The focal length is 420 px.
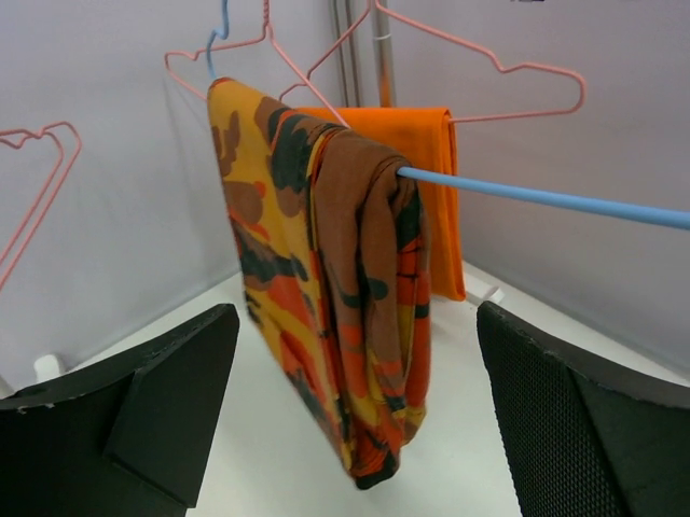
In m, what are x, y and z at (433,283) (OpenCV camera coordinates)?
(0.110, 0.033, 0.557)

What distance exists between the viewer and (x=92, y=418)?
7.0cm

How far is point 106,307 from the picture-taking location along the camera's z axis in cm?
64.8

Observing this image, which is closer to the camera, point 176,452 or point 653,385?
point 653,385

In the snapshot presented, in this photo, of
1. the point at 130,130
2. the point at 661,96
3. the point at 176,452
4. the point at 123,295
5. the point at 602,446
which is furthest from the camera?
the point at 123,295

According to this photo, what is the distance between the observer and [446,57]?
1.982 feet

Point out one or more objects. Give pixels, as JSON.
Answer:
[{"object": "blue hanger", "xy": [560, 198]}]

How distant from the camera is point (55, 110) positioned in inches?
19.92

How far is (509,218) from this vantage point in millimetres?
668

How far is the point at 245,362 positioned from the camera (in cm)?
59.4

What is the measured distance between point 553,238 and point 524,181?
0.096 m

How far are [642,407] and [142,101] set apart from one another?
2.115ft

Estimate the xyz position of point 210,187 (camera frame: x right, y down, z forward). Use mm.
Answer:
(-228, -116, 684)

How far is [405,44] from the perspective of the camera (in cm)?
64.6

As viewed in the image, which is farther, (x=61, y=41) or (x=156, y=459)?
(x=61, y=41)

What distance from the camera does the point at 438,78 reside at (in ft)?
2.079

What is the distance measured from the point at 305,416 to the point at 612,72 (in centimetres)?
53.0

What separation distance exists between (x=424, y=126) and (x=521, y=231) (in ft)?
0.988
